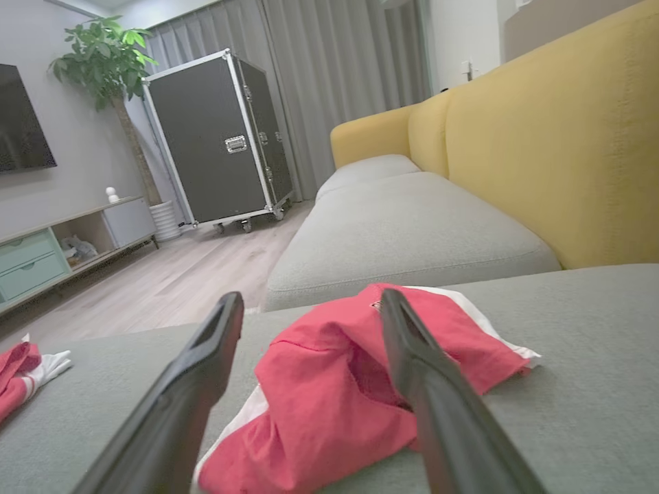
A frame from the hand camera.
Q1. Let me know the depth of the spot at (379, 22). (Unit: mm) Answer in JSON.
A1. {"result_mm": 3284}

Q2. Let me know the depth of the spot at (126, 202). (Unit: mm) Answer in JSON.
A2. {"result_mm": 2687}

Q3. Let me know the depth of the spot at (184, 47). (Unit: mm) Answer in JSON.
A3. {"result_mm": 3477}

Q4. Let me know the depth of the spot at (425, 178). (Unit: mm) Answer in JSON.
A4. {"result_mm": 1378}

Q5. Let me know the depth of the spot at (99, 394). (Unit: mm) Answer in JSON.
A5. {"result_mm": 344}

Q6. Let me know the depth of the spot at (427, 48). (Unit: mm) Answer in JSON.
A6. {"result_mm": 3236}

